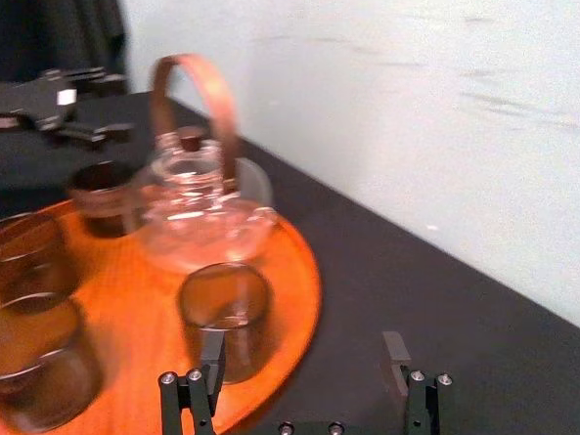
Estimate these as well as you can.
(1) Looking at this photo, is the spot at pixel (262, 251) or the spot at pixel (238, 19) farther from where the picture was taken? Format: JSON
Solution: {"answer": "spot at pixel (238, 19)"}
(2) The spot at pixel (355, 116) — depth? Give it in mm. Roughly is fine. Format: JSON
Solution: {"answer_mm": 461}
(3) Report the depth value at the tray at (288, 271). Give it in mm. Roughly is fine. Format: JSON
Solution: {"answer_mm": 371}
